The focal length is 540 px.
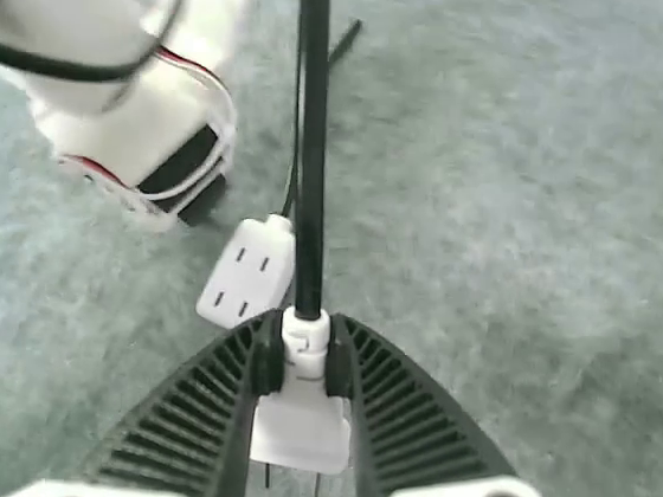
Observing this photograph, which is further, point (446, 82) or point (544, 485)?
point (446, 82)

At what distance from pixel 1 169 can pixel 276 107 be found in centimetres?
15.6

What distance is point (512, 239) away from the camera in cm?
25.1

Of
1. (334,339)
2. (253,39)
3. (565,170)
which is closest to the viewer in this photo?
(334,339)

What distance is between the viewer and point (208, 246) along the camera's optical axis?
0.27 metres

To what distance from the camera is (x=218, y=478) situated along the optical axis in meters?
0.08

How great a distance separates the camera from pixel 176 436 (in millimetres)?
88

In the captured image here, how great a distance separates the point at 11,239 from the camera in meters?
0.28

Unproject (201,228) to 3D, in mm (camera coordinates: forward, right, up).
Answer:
(268, -65, 10)

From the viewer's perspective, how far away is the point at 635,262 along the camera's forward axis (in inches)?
9.50

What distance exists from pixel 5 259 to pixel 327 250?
16.6 cm

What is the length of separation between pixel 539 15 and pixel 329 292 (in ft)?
0.62

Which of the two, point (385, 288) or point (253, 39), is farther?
point (253, 39)

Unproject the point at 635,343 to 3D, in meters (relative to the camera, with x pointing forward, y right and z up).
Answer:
(0.230, 0.127, -0.040)

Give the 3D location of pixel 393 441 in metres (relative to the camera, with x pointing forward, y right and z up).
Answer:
(0.090, 0.010, -0.032)

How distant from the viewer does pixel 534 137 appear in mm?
267

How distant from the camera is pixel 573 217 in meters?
0.25

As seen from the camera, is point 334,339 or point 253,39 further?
point 253,39

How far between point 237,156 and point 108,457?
0.21 meters

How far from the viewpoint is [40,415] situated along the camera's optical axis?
24.5 centimetres

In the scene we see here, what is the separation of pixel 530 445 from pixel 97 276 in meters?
0.21

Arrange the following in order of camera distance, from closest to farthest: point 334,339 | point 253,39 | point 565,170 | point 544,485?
point 334,339, point 544,485, point 565,170, point 253,39

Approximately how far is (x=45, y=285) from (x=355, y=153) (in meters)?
0.17
